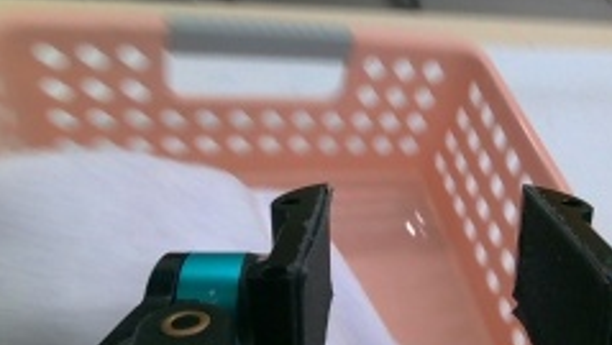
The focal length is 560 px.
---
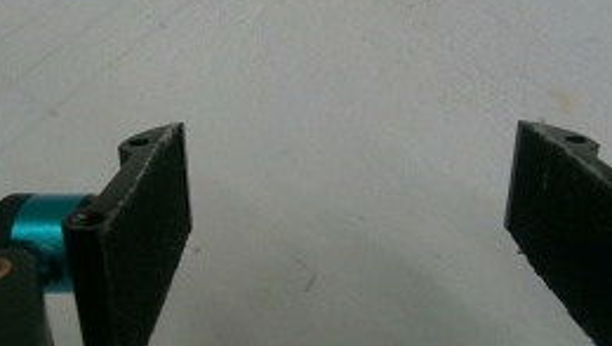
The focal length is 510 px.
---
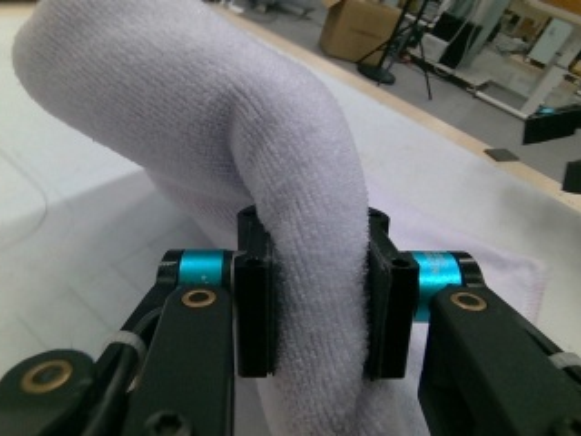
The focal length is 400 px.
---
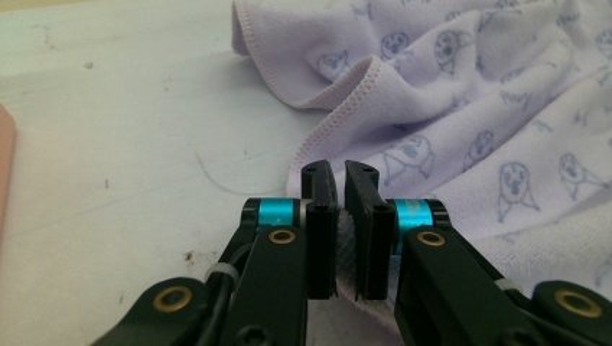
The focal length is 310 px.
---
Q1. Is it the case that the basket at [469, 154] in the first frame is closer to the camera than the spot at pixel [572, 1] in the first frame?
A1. Yes

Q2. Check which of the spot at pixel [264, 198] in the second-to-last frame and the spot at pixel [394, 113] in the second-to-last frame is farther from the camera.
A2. The spot at pixel [394, 113] in the second-to-last frame

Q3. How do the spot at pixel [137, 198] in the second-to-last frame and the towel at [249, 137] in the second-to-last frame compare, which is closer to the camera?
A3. The towel at [249, 137] in the second-to-last frame

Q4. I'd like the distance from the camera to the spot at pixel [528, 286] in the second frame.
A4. 12.8 centimeters

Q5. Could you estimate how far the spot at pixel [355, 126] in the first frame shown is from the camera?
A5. 28.4 centimeters

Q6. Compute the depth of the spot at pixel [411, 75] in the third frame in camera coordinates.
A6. 288.8 centimeters

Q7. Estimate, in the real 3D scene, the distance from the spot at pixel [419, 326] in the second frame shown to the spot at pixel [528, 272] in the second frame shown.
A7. 3.2 centimeters

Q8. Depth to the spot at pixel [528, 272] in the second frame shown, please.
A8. 12.9 centimeters

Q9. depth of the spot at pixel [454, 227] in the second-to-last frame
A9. 27.4 centimeters

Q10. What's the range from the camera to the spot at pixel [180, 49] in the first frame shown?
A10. 24.7 centimeters

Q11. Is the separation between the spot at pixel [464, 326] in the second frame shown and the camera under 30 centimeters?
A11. Yes

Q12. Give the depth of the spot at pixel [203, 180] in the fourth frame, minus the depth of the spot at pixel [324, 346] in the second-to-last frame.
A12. 7.0 centimeters

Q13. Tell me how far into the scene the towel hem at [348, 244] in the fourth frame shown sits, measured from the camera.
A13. 9.0 centimeters

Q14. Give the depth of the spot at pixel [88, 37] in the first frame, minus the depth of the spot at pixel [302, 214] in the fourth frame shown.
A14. 15.1 centimeters

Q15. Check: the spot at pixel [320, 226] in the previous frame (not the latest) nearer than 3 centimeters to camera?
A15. No

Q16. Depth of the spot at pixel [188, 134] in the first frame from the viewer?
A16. 27.2 centimeters

